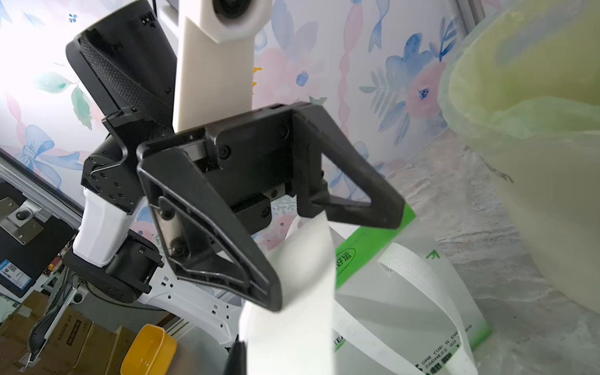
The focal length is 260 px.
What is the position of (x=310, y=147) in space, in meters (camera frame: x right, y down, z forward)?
(0.004, -0.021, 0.158)

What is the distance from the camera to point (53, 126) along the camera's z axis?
53.1cm

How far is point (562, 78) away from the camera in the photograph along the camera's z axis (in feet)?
1.269

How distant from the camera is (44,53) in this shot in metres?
0.473

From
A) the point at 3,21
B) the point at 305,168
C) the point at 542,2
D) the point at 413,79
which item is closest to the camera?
the point at 305,168

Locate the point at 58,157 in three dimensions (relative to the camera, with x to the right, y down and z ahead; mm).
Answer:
(-598, -71, 564)

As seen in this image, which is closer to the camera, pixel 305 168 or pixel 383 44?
pixel 305 168

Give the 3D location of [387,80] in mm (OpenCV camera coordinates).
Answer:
(209, -247, 725)

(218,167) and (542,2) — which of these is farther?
(542,2)

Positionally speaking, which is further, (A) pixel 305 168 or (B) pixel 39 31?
(B) pixel 39 31

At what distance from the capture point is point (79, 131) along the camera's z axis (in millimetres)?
549

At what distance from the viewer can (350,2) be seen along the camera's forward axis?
24.70 inches

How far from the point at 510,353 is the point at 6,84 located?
99.9cm

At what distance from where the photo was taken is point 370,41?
67.4 centimetres

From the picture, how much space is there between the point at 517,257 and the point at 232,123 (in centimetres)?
51.4

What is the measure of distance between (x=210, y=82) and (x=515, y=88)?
16.24 inches

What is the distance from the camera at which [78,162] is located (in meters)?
0.579

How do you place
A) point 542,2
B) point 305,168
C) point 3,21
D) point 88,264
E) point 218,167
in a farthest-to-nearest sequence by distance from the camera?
point 3,21 > point 542,2 > point 88,264 > point 305,168 > point 218,167

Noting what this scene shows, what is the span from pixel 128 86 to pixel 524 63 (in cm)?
45.1

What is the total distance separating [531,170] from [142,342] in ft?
3.586

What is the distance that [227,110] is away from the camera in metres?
0.150

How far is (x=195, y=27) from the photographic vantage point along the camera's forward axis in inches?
4.57

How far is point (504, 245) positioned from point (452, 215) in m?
0.101
